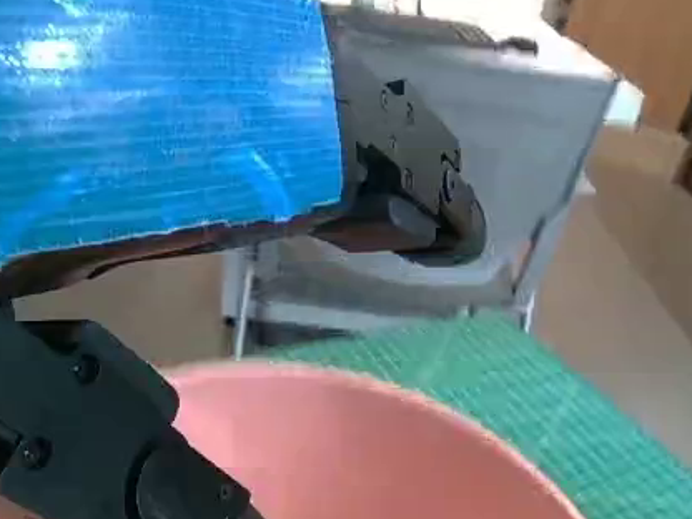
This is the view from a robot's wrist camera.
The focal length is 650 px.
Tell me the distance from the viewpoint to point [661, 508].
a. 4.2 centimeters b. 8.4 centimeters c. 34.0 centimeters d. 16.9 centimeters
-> c.
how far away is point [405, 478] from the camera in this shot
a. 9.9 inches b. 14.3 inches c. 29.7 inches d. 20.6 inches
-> a.
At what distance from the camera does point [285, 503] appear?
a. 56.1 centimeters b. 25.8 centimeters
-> b.
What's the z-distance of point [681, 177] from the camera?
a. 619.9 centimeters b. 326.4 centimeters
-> b.
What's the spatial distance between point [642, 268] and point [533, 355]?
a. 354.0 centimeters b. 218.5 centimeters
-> b.
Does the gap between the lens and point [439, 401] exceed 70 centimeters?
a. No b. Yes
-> a.
